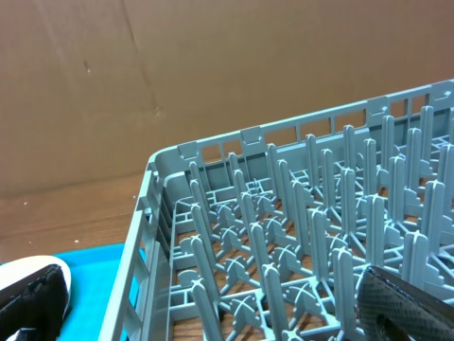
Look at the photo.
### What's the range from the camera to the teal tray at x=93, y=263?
About 41.1 centimetres.

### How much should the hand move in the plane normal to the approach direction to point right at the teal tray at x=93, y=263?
Left by 16.0 centimetres, down by 21.5 centimetres.

